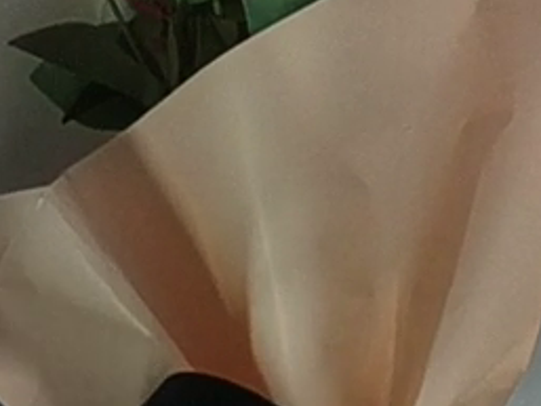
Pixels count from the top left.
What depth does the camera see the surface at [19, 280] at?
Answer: 6.8 inches
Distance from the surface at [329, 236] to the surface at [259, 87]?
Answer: 1.5 inches
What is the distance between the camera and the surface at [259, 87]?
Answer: 6.6 inches
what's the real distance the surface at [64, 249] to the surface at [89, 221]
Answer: 0.4 inches
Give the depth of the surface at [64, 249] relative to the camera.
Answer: 6.2 inches
